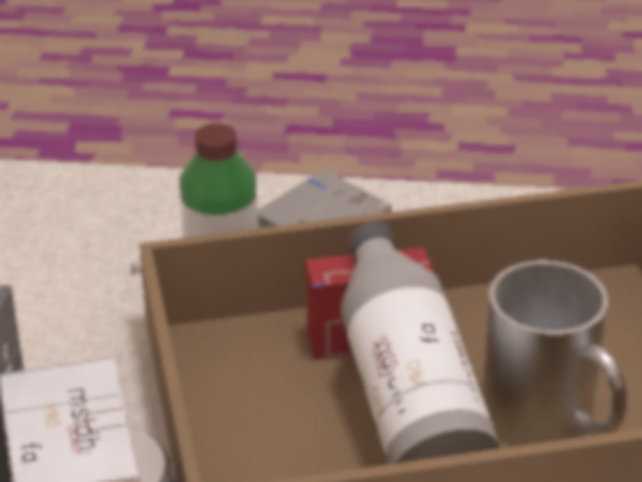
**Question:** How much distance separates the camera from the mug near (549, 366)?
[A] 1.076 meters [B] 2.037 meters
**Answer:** A

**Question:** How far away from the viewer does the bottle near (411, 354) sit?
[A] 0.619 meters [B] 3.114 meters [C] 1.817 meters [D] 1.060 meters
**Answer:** D

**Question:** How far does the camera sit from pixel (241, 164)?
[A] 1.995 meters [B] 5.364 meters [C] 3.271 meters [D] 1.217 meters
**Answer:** D

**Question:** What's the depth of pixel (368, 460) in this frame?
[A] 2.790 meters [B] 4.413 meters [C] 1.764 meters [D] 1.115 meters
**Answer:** D

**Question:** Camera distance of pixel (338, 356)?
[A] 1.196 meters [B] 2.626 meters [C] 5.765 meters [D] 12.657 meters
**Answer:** A

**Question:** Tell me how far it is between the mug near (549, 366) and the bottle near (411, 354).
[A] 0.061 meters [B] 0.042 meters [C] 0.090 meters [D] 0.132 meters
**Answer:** C

